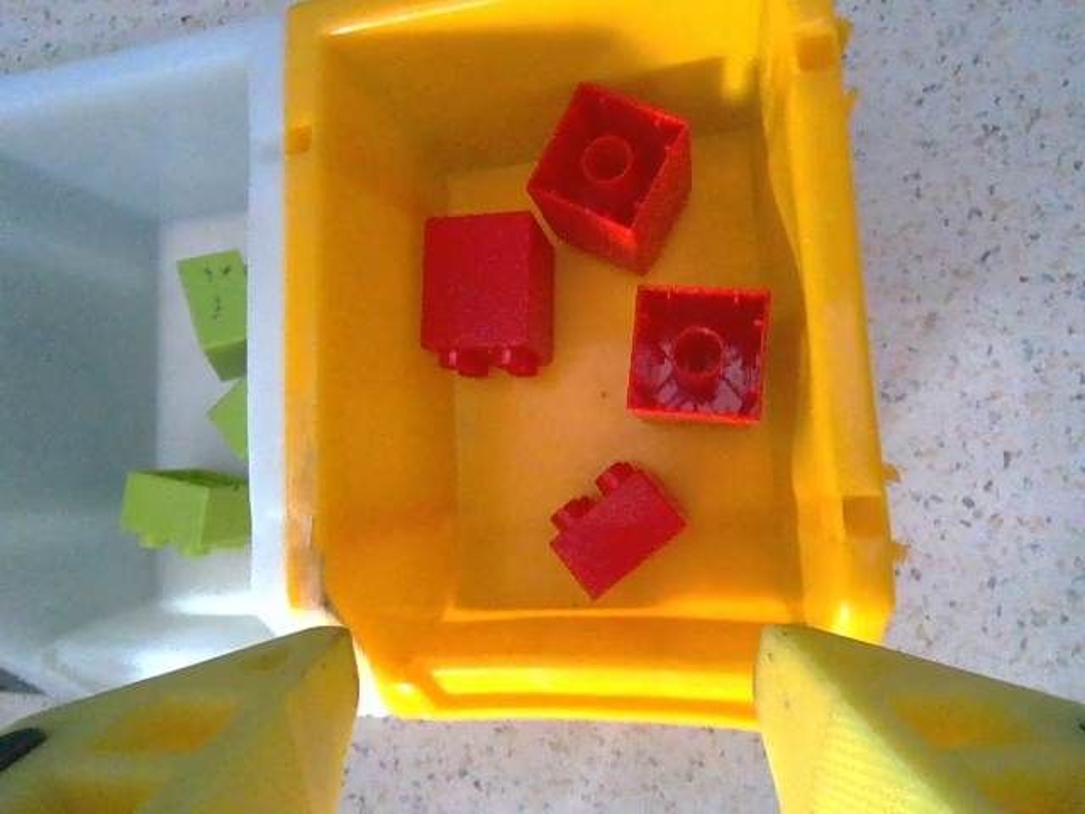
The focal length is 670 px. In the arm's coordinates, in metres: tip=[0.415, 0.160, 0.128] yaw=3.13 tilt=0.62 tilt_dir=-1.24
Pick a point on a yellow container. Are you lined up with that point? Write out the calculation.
Yellow container: at (814, 255)
Where the gripper would land if lowered straight down: (628, 584)
Gap right in the image ≈ 0.043 m
Gap up in the image ≈ 0.067 m
Image right, in the arm's axes = (cos(yaw), sin(yaw)) = (cos(3.13), sin(3.13)) = (-1.000, 0.012)
Image up, in the arm's axes = (-sin(yaw), cos(yaw)) = (-0.012, -1.000)
Move = gap right × image right + gap up × image up = 0.043 × (-1.000, 0.012) + 0.067 × (-0.012, -1.000) = (-0.044, -0.066) m
New position = tip + move = (0.415, 0.160) + (-0.044, -0.066) = (0.371, 0.094) m
Distance to move = √((-0.044)² + (-0.066)²) = 0.079 m
Lined up (within 0.02 m)? 0.079 ≥ 0.02, so no
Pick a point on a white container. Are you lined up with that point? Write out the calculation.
White container: at (102, 153)
Where the gripper would land if lowered straight down: (628, 584)
Gap right in the image ≈ -0.154 m
Gap up in the image ≈ 0.128 m
Image right, in the arm's axes = (cos(yaw), sin(yaw)) = (cos(3.13), sin(3.13)) = (-1.000, 0.012)
Image up, in the arm's axes = (-sin(yaw), cos(yaw)) = (-0.012, -1.000)
Move = gap right × image right + gap up × image up = -0.154 × (-1.000, 0.012) + 0.128 × (-0.012, -1.000) = (0.152, -0.130) m
New position = tip + move = (0.415, 0.160) + (0.152, -0.130) = (0.567, 0.030) m
Distance to move = √(0.152² + (-0.130)²) = 0.200 m
Lined up (within 0.02 m)? 0.200 ≥ 0.02, so no
